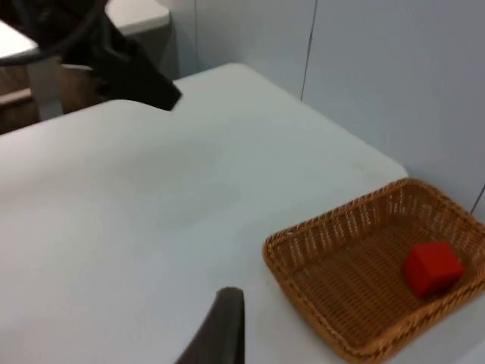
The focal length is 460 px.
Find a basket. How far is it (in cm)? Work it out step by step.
Location: (333, 288)
Endpoints: (345, 204), (431, 326)
Span in pixels = sqrt((431 - 345)^2 + (326 - 204)^2) = 149 px
True span ≈ 19.3 cm
Distance from the camera = focal length * true span / span in pixels = 460 * 19.3 / 149 = 59.6 cm
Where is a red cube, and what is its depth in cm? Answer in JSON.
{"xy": [431, 267], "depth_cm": 57.4}
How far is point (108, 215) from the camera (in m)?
0.706
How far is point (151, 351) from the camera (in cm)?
54.2
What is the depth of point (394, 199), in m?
0.687
